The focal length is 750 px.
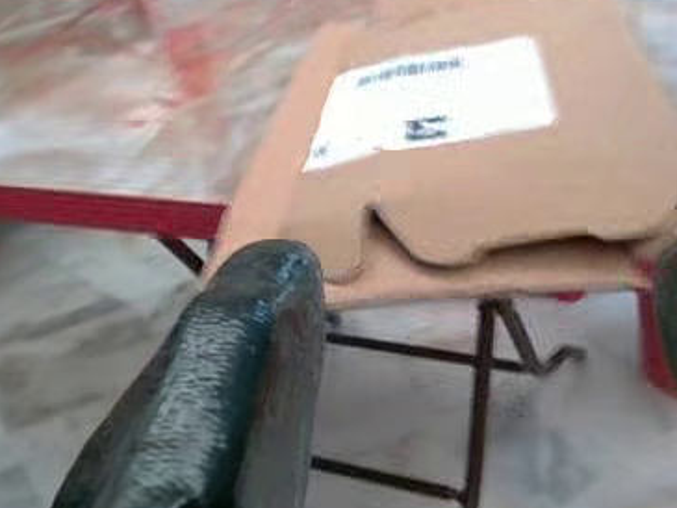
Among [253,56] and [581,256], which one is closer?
[581,256]

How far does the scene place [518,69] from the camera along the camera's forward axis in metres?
0.325

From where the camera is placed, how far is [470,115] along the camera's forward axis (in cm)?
29.7

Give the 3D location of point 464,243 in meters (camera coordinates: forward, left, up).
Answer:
(0.225, -0.038, 0.003)

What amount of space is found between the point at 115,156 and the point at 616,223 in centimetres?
23.6

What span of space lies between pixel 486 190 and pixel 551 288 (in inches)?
1.97

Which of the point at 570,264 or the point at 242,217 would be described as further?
the point at 242,217

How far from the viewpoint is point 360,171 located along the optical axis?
0.924 feet

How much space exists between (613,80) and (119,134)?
0.230m

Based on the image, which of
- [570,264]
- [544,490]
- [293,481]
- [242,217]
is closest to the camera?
[293,481]

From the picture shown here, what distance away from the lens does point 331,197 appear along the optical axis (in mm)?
272

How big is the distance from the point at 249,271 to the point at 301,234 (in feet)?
0.560

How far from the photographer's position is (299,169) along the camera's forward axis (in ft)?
0.984

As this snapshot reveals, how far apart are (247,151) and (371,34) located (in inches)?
5.02

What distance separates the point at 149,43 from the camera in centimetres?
49.8

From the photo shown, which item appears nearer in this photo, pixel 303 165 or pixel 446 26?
pixel 303 165

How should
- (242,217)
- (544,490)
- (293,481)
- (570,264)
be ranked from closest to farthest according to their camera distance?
(293,481)
(570,264)
(242,217)
(544,490)

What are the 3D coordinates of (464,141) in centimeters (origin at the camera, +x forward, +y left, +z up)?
(28.0, -4.7, 4.2)

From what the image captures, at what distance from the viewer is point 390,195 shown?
0.260 m

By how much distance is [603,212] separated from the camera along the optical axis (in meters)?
0.221

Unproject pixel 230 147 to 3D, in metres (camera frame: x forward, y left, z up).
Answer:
(0.343, 0.047, 0.047)

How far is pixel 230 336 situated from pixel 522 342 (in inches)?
34.76

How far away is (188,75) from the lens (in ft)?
1.422
